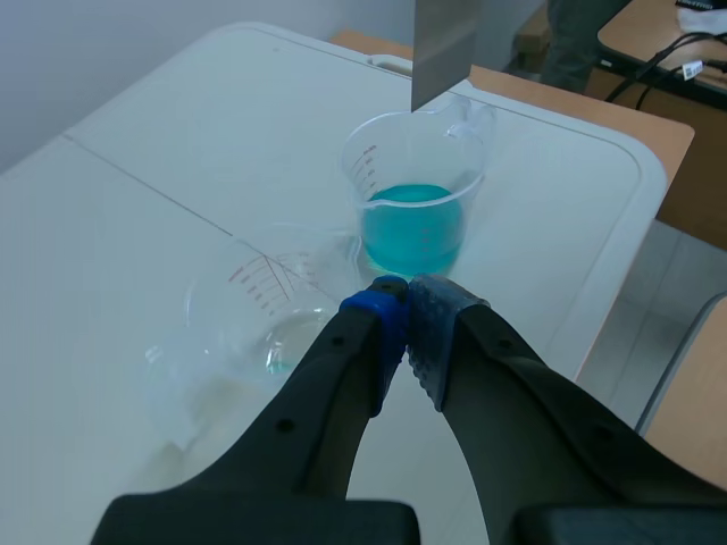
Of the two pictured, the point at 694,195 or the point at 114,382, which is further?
the point at 694,195

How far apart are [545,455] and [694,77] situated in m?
1.007

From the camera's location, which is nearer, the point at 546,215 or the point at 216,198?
the point at 546,215

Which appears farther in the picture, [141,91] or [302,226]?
[141,91]

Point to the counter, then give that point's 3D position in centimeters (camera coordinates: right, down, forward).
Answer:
(138, 135), at (-22.9, -14.6, 44.3)

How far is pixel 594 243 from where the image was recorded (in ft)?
1.089

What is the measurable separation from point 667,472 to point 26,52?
0.727 meters

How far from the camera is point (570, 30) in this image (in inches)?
41.69

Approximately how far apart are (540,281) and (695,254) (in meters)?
1.160

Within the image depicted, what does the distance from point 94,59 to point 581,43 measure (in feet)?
3.375

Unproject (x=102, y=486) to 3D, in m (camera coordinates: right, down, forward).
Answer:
(-0.160, 0.124, 0.267)

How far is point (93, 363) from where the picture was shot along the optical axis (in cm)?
31.3

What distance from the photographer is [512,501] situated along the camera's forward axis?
0.079 meters

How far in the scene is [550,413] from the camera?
0.071 m

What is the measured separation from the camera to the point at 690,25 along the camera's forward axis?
0.862 m

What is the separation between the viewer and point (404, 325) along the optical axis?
126 mm

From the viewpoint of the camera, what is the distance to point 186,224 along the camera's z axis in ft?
1.237

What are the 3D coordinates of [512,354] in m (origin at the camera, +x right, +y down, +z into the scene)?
(0.029, 0.015, 0.089)
